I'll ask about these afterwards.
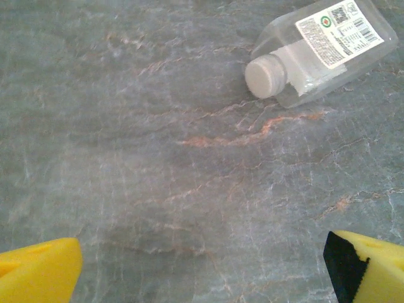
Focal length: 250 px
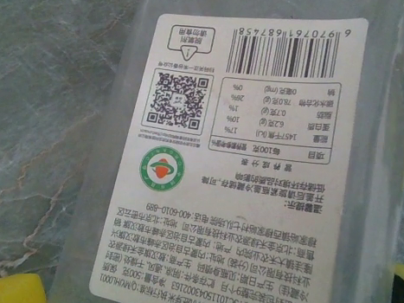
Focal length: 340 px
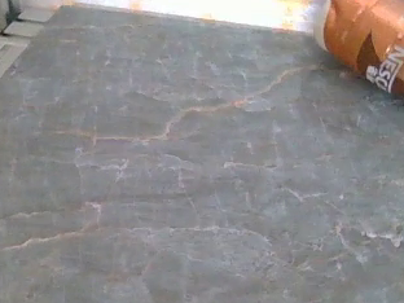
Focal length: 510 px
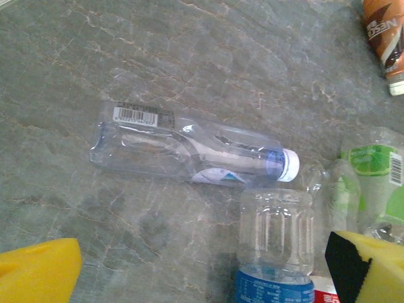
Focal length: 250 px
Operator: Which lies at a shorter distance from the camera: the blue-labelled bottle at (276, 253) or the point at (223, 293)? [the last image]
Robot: The blue-labelled bottle at (276, 253).
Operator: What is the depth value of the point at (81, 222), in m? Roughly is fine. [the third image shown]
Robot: 0.30 m.
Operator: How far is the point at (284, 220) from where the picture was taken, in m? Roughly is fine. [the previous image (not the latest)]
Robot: 0.31 m.
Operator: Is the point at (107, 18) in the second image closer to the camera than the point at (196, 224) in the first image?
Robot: Yes.
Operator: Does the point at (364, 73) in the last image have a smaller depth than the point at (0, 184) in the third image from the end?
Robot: No.
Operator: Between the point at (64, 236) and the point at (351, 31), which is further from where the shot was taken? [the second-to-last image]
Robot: The point at (351, 31).
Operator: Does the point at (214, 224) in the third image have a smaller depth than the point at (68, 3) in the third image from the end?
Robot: No.
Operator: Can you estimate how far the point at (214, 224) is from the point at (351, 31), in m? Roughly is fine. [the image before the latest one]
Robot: 0.19 m.
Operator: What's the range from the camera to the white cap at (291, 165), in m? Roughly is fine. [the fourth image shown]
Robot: 0.23 m.
